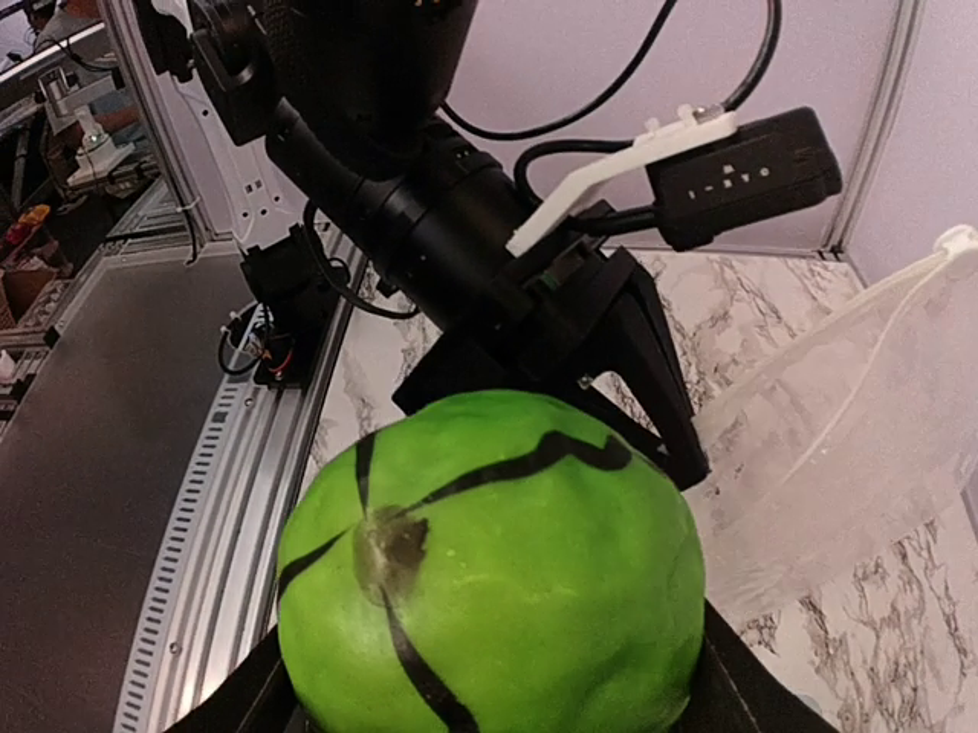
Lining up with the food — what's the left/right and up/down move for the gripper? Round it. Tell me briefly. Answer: Move the gripper 0 cm to the right and 4 cm up.
